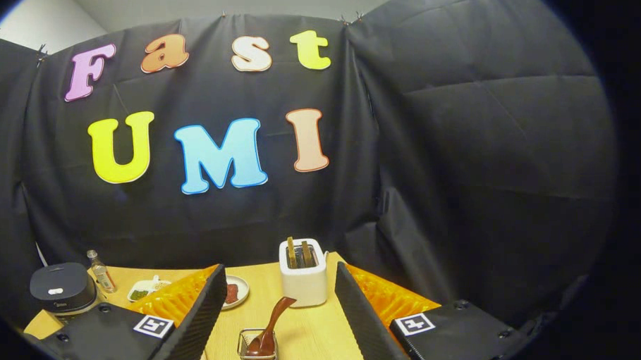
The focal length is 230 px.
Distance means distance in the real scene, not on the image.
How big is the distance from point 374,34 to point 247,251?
1.418m

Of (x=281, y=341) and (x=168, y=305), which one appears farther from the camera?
(x=281, y=341)

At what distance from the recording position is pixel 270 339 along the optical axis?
33.7 centimetres

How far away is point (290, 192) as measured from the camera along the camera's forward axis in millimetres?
1000

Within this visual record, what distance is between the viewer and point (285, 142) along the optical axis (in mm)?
983

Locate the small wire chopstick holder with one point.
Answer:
[259, 352]

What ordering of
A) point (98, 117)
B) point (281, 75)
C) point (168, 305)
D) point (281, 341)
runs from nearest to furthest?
point (168, 305)
point (281, 341)
point (98, 117)
point (281, 75)

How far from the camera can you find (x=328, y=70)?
108.9cm

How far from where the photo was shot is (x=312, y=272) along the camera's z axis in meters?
0.552

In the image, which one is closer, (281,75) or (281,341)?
(281,341)

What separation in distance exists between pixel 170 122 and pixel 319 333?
1006mm

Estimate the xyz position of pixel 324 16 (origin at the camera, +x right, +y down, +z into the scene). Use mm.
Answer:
(93, -1230, 1132)

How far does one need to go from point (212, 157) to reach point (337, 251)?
0.797m

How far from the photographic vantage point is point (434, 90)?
77.1cm

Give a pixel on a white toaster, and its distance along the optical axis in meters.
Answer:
[303, 276], 0.547 meters

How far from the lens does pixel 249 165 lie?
91.2 centimetres

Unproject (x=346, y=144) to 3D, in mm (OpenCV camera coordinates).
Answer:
(133, -199, 1104)

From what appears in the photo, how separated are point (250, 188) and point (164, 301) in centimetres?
87.7

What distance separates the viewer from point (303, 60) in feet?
3.387
